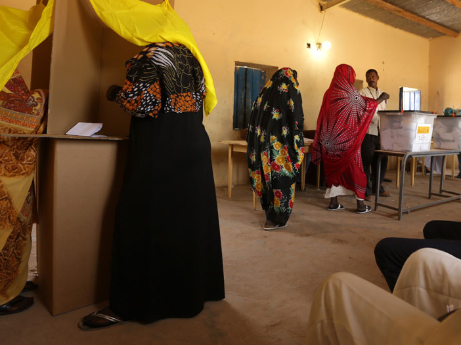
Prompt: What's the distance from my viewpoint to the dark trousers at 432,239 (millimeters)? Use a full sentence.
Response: The dark trousers at 432,239 has a depth from the camera of 1538 mm.

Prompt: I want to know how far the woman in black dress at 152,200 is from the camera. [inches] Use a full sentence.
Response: From the lens, the woman in black dress at 152,200 is about 66.3 in away.

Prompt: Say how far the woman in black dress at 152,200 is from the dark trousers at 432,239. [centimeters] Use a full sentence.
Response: The woman in black dress at 152,200 and the dark trousers at 432,239 sit about 115.4 cm from each other.

